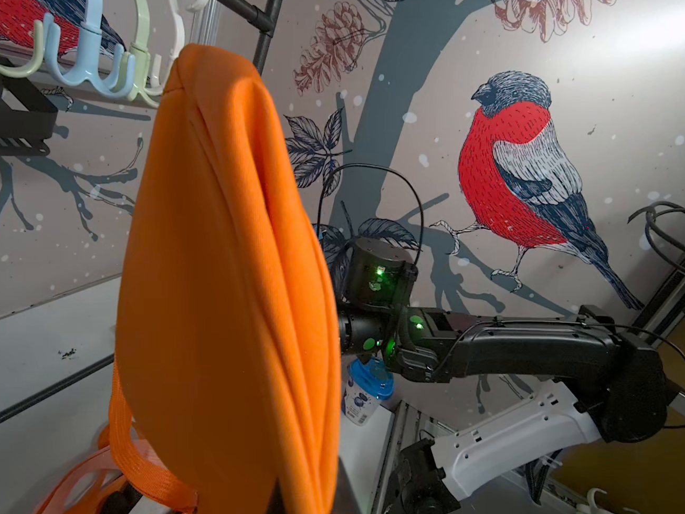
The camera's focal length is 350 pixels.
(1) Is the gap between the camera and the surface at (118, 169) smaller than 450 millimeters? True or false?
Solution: False
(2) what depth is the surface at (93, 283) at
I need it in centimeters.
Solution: That's 78.1 centimeters.
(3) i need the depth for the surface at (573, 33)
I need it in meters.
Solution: 0.588 meters.
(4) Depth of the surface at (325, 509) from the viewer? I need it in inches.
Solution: Its depth is about 2.6 inches.
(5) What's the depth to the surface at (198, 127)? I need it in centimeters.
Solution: 8.8 centimeters or so.
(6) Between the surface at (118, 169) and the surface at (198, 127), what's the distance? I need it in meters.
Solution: Around 0.813 meters, point to point.
